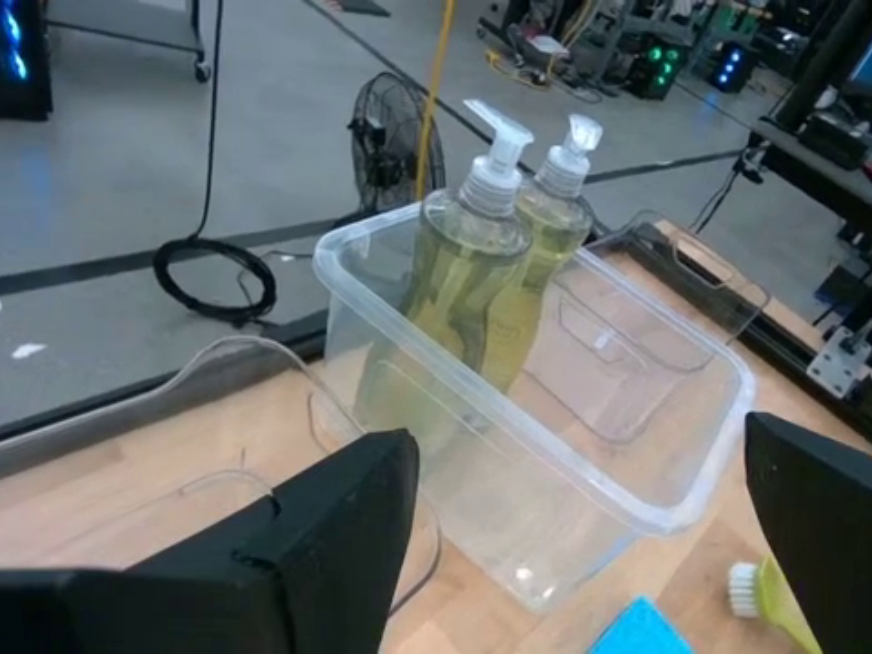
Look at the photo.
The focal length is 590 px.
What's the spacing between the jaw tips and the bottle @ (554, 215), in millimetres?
264 millimetres.

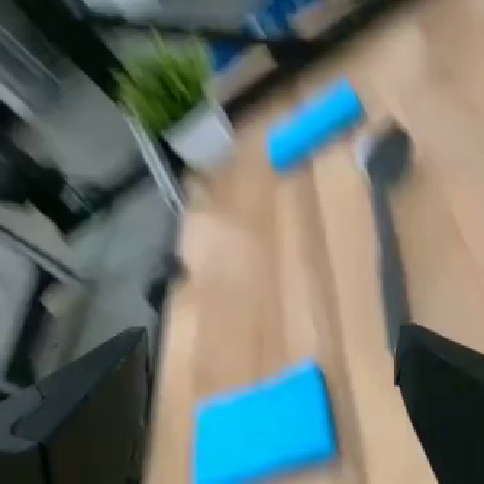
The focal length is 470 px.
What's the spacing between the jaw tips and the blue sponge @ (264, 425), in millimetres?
215 millimetres.

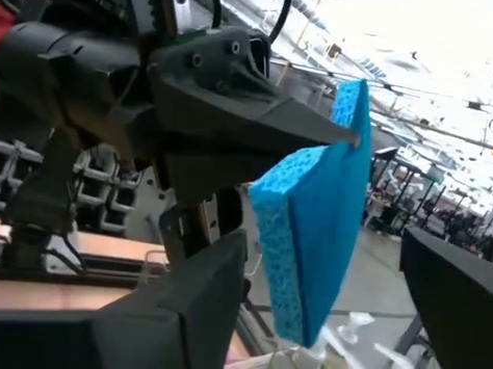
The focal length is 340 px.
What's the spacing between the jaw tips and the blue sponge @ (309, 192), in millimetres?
19 millimetres.

